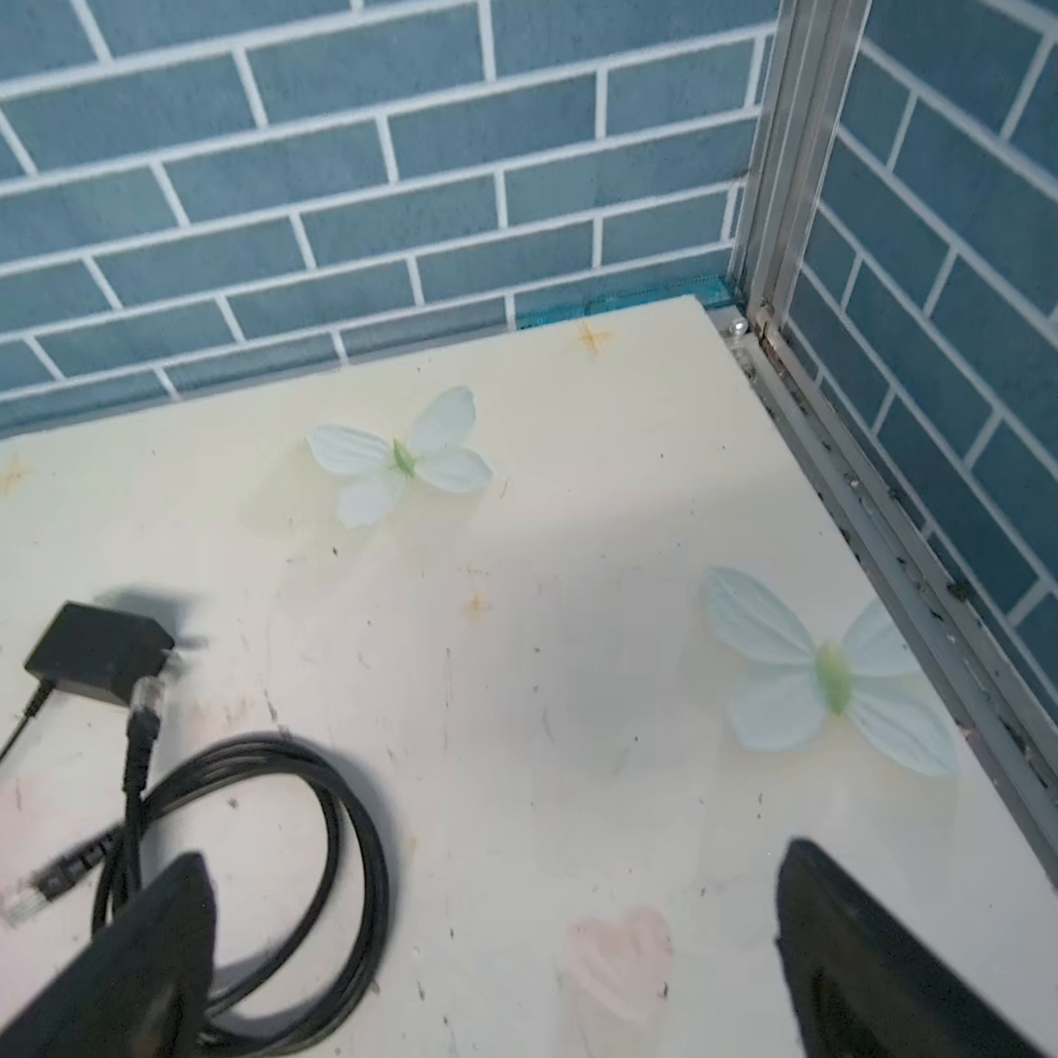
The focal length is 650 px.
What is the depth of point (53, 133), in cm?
33.8
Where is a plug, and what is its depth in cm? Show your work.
Pixel: (102, 652)
Edges: (42, 638), (162, 668)
Apparent span = √((162 − 42)² + (668 − 638)²) = 124 px
Real span ≈ 5.8 cm
Depth = focal length × real span ÷ apparent span = 650 × 5.8 ÷ 124 = 30.4 cm
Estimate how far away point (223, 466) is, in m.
0.399
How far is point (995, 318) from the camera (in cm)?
30.2
